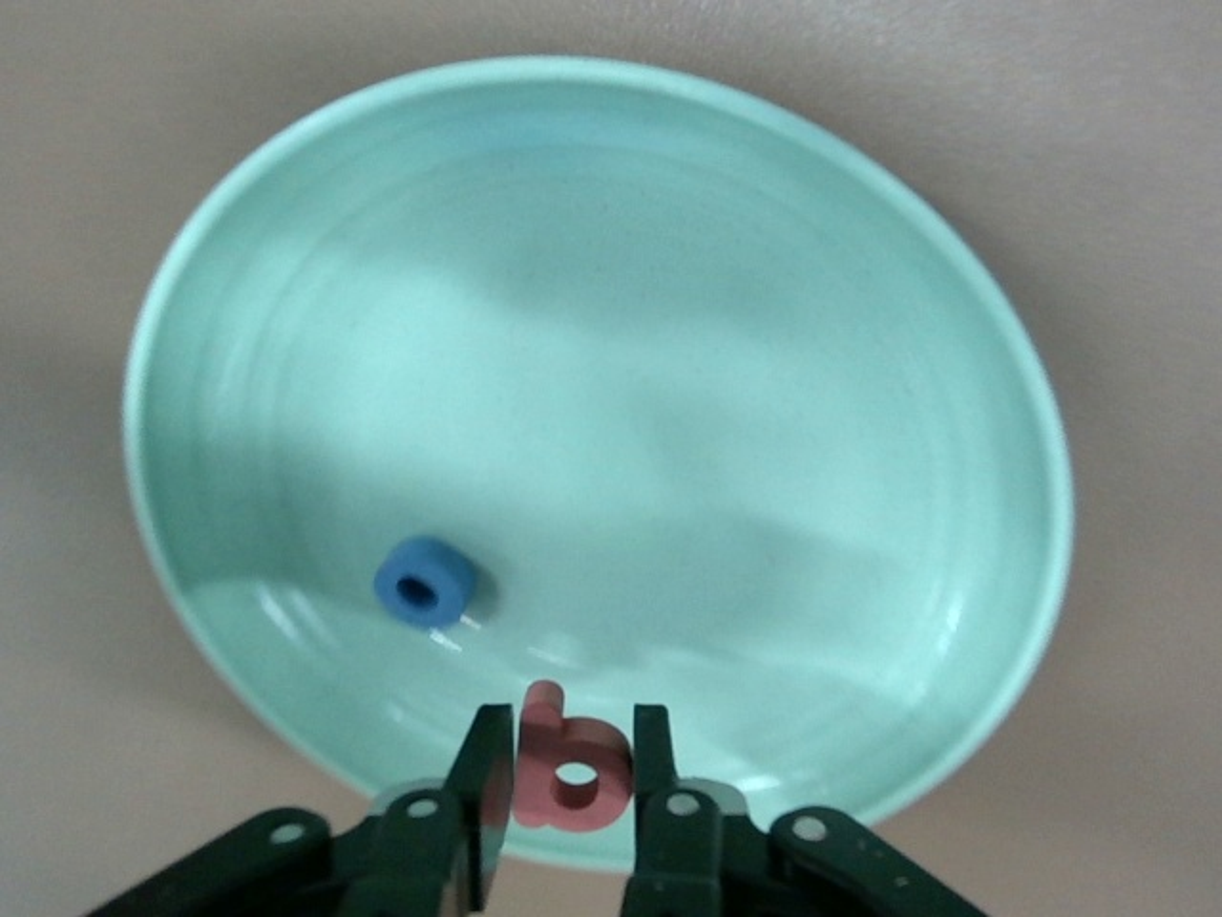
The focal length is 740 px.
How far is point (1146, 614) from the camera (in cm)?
17.5
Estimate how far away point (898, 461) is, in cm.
15.8
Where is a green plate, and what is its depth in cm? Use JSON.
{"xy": [592, 323], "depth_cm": 15.6}
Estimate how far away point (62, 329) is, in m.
0.179
